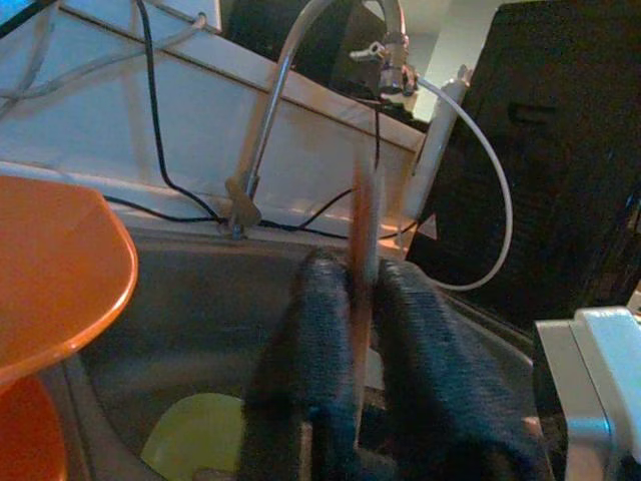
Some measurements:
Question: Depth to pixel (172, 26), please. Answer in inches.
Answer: 17.3 inches

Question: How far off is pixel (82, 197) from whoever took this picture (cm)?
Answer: 25.3 centimeters

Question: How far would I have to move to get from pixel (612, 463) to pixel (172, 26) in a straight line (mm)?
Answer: 506 millimeters

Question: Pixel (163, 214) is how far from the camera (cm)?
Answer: 53.6 centimeters

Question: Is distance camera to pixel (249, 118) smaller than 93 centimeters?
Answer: yep

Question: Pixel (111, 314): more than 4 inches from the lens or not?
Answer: yep

